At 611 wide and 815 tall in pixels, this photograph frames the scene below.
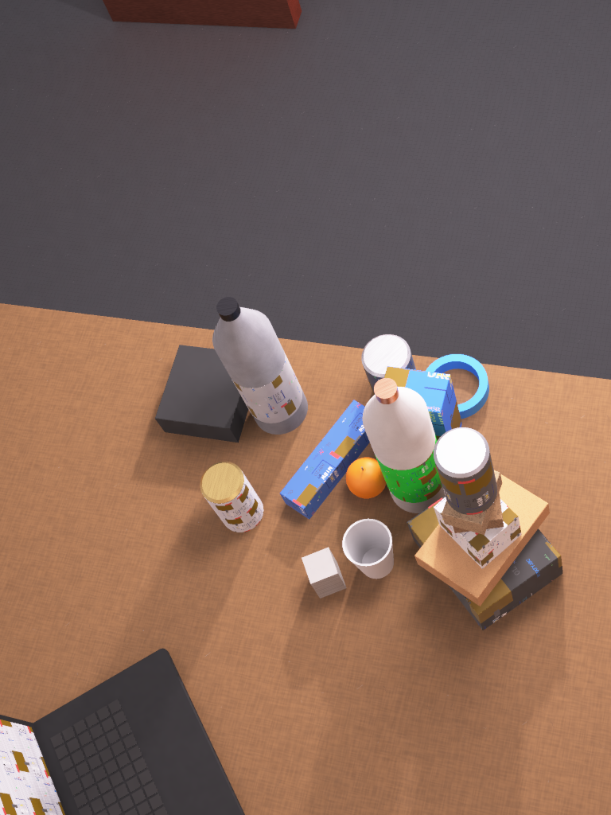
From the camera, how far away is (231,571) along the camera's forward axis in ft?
5.98

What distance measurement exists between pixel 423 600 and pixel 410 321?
1.36 metres

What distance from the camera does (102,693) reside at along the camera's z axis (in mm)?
1766

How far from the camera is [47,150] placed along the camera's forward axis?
11.606ft

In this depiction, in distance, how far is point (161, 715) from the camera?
173.1 centimetres

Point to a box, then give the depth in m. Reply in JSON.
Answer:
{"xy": [327, 462], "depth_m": 1.823}

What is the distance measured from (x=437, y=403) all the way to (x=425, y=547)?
0.660ft

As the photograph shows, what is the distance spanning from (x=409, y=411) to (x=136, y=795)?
654 mm

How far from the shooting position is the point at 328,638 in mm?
1741

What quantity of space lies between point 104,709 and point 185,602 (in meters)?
0.19

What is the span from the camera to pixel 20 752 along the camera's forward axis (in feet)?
5.52

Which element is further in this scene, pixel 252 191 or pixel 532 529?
pixel 252 191

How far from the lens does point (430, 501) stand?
5.809 ft

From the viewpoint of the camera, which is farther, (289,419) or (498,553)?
(289,419)

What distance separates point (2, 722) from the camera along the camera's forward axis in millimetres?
1692

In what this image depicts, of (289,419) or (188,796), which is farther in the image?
(289,419)

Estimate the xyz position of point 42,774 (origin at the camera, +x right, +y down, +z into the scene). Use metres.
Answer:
(-0.367, 0.512, 1.700)

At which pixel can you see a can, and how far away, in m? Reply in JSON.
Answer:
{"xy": [465, 470], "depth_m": 1.423}

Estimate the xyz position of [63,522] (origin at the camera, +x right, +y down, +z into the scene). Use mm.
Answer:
(-382, 182, 1925)
